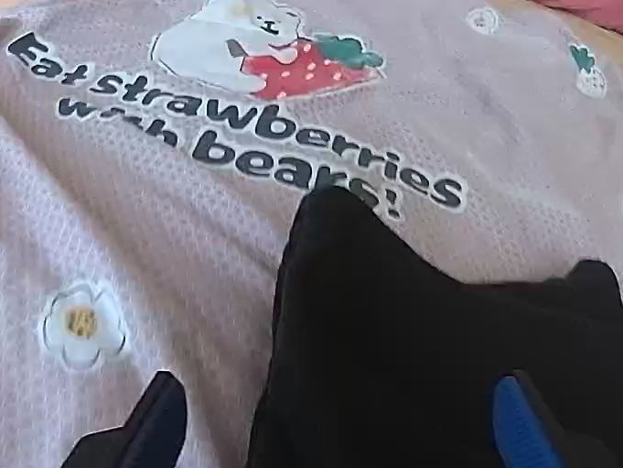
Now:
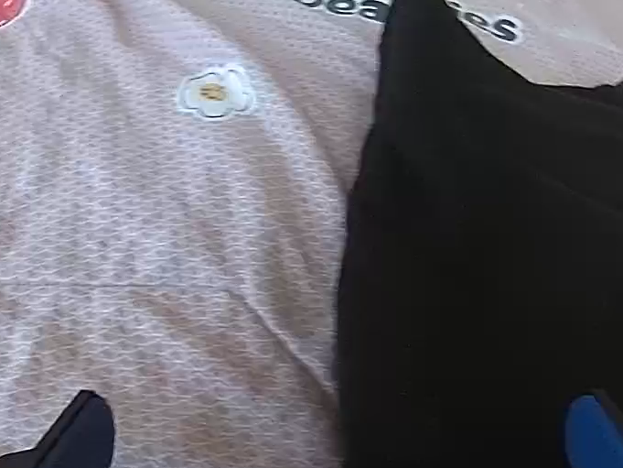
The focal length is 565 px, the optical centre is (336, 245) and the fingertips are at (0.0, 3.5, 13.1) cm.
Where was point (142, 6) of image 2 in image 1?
[11, 171]
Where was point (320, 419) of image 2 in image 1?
out of view
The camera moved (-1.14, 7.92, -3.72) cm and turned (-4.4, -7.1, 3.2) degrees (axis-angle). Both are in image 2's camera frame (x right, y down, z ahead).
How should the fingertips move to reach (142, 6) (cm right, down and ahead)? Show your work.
In image 1: (11, 171)
Lens distortion: too large to triangulate
Depth by eye: about 25.1 cm
Right of the camera: about -9.6 cm
Down from the camera: about -11.8 cm
Offset = (right, down, depth) - fingertips = (-9.6, -11.8, 25.1) - (0.0, 3.5, 13.1) = (-9.6, -15.3, 12.0) cm
Between the fingers? no
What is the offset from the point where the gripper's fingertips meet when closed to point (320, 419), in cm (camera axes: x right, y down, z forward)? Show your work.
In image 1: out of view, so can't triangulate
Depth by eye: about 14.6 cm
Right of the camera: about -0.4 cm
Down from the camera: about 4.7 cm
Offset = (right, down, depth) - fingertips = (-0.4, 4.7, 14.6) - (0.0, 3.5, 13.1) = (-0.4, 1.2, 1.5) cm
Between the fingers? maybe
